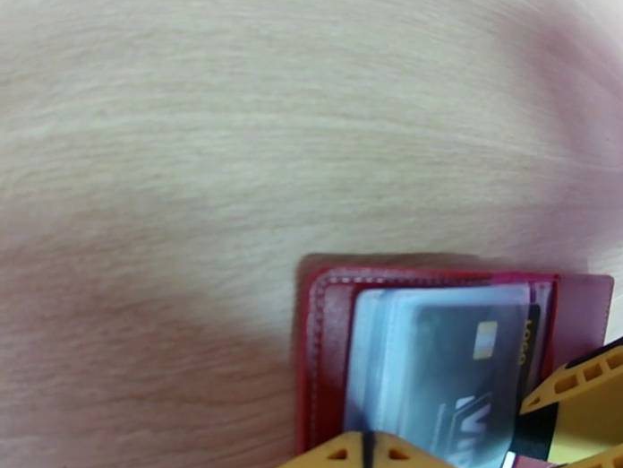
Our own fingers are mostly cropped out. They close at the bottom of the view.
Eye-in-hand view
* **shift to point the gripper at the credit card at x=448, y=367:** 22 mm right / 12 mm up
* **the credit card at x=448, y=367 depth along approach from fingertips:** 19 mm
